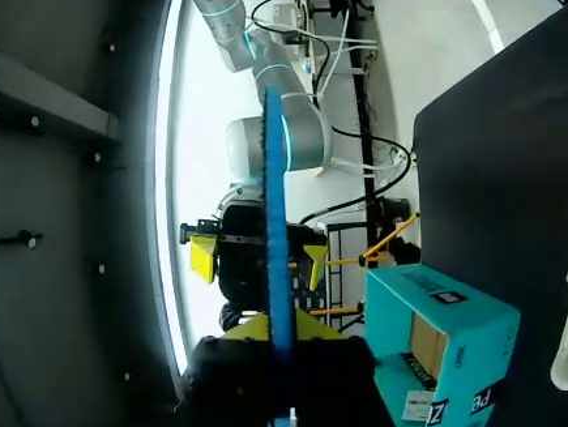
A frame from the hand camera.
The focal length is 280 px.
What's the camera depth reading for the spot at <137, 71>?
Approx. 9 feet.
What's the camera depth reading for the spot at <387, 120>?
Approx. 9 feet.
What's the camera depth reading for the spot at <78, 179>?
Approx. 8 feet.
